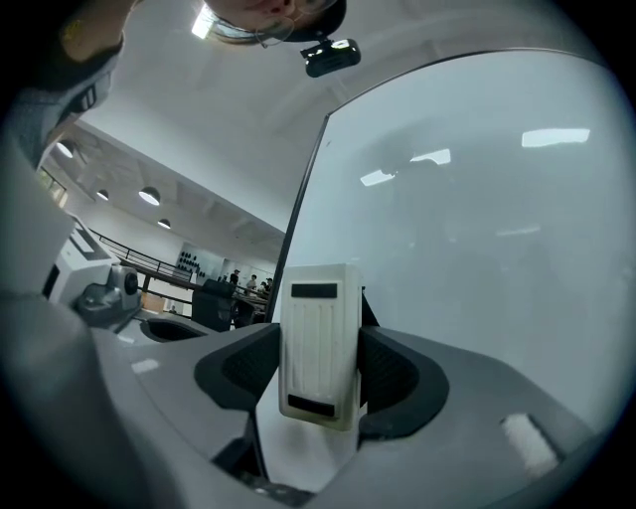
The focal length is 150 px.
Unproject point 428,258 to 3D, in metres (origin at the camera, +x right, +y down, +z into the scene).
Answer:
(0.095, 0.006, 0.113)

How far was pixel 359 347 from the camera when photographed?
0.280 feet

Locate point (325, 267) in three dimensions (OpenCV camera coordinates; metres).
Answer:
(0.004, 0.010, 0.099)

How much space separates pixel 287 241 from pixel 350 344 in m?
0.220

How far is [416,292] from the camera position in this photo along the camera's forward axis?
112 millimetres

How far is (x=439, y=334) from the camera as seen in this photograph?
0.288 feet

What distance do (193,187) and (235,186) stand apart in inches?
25.32

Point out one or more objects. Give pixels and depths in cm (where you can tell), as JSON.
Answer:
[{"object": "white eraser", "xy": [318, 343], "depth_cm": 8.6}, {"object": "whiteboard", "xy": [477, 250]}]

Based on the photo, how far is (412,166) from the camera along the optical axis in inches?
5.93

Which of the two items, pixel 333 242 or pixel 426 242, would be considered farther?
pixel 333 242

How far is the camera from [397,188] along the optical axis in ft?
0.518

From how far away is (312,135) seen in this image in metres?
2.137

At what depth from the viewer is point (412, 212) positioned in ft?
0.447

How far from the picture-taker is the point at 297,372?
8.3 centimetres

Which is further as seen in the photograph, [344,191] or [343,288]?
[344,191]

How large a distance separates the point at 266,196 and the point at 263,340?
9.258 ft

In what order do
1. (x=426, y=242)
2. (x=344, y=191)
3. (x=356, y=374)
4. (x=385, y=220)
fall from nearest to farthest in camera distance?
1. (x=356, y=374)
2. (x=426, y=242)
3. (x=385, y=220)
4. (x=344, y=191)

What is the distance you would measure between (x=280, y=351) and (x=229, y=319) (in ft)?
6.233
